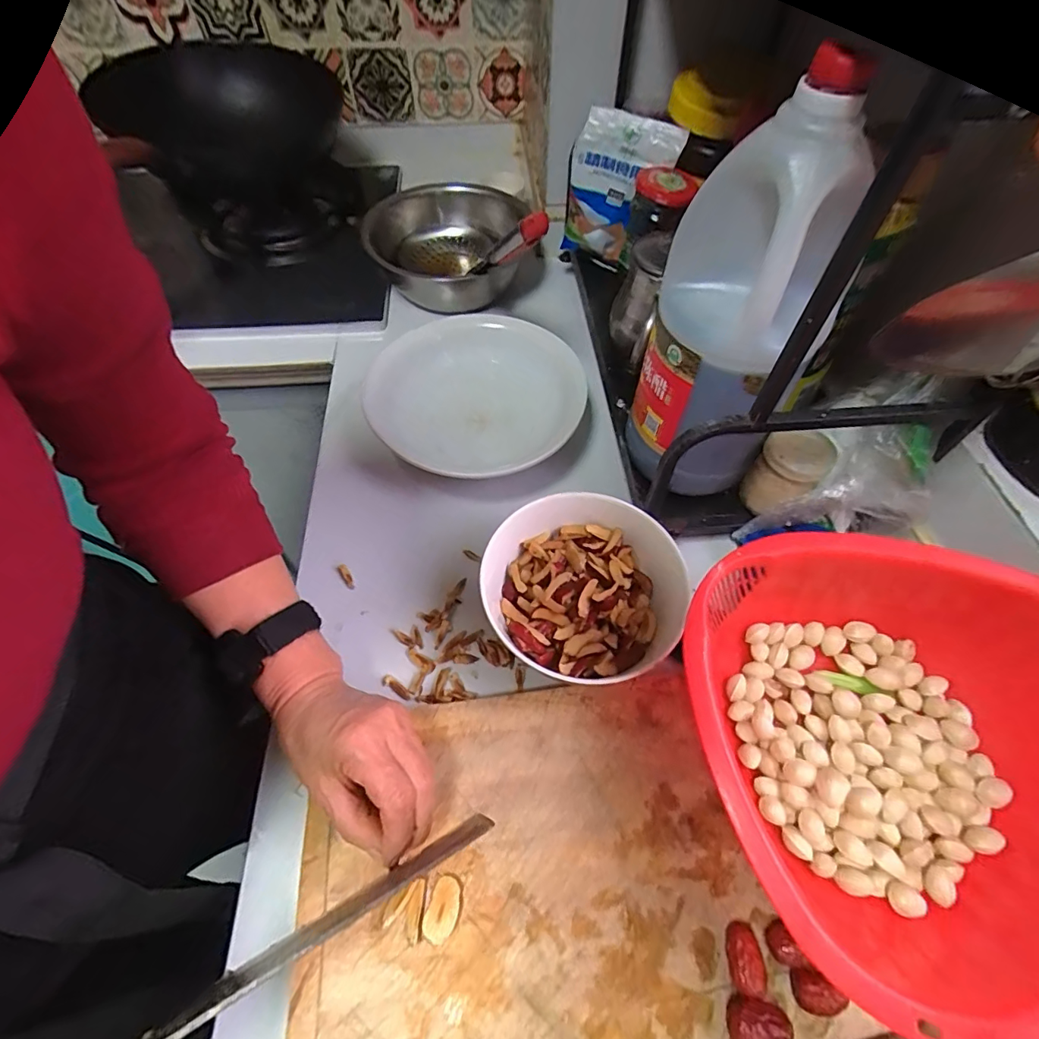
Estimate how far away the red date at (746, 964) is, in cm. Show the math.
Edges: (738, 920), (753, 997)
Actual size ≈ 4.4 cm
Apparent size = √((753 − 738)² + (997 − 920)²) = 78 px
Focal length ≈ 490 px
Depth = focal length × actual size / apparent size = 490 × 4.4 / 78 = 27.6 cm
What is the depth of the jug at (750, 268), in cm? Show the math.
Edges: (836, 41), (651, 477)
Actual size ≈ 33.5 cm
Apparent size = √((836 − 651)² + (477 − 41)²) = 474 px
Depth = focal length × actual size / apparent size = 490 × 33.5 / 474 = 34.6 cm
